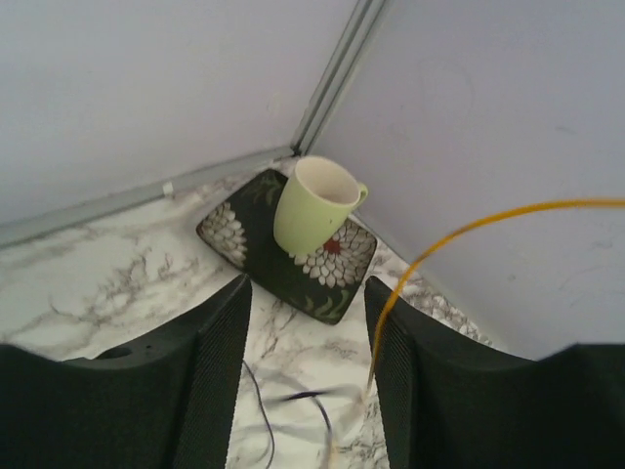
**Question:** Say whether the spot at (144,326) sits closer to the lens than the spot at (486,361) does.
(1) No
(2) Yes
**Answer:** (1) No

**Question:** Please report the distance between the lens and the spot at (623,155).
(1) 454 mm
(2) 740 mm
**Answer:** (1) 454 mm

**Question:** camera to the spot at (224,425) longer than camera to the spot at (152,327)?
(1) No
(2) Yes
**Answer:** (1) No

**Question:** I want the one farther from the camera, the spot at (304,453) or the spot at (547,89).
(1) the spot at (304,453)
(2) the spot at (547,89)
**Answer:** (2) the spot at (547,89)

